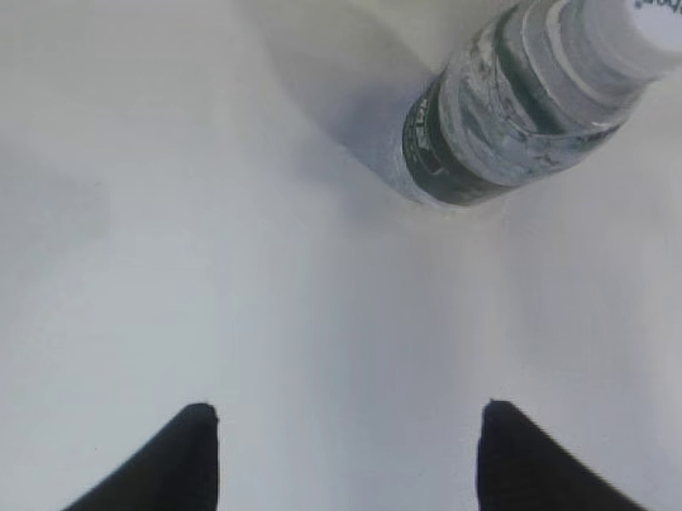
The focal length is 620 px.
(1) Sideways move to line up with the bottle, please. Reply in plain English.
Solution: Roughly 5.9 cm to the right.
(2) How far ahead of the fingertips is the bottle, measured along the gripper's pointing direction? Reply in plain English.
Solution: About 8.8 cm along the axis.
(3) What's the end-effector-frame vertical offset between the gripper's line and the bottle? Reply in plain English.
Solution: 6.4 cm up in the wrist view.
